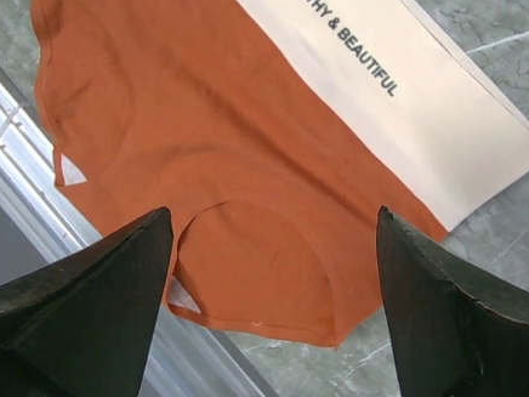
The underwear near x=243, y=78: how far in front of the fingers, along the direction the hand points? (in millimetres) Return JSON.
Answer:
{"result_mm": 158}
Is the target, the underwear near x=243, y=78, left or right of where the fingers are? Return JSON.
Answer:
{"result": "left"}
